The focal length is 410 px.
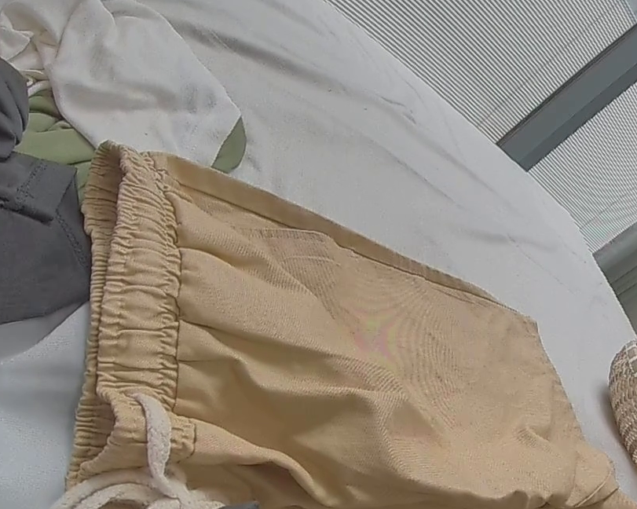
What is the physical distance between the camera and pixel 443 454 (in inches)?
7.26

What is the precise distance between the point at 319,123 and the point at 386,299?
8.95 inches

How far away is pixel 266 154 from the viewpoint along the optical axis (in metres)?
0.359

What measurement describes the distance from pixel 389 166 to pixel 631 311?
186.6cm

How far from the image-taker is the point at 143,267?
0.541ft

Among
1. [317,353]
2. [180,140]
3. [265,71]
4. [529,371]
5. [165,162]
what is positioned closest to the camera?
[317,353]

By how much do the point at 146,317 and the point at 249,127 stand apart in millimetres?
248

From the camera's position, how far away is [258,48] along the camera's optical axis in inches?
18.47

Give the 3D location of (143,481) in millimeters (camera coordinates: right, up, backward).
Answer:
(-63, -72, -124)

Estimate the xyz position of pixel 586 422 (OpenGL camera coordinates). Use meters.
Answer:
(0.316, -0.205, -0.391)

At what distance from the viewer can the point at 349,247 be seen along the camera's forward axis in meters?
0.332

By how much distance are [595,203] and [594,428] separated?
138.5 centimetres

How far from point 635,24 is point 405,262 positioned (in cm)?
143.7

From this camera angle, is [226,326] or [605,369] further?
[605,369]

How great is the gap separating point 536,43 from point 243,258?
1.365 m

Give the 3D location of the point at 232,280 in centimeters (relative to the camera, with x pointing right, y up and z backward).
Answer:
(-3.8, -1.1, -18.4)

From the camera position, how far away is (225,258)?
0.202 metres

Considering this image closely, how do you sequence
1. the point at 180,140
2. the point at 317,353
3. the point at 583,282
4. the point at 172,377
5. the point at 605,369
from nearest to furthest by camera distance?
the point at 172,377
the point at 317,353
the point at 180,140
the point at 605,369
the point at 583,282

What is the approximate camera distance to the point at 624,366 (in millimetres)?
448

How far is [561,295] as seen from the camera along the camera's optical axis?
2.115 ft

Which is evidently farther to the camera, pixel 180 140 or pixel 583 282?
pixel 583 282

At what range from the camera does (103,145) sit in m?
0.213

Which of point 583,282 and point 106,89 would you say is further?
point 583,282
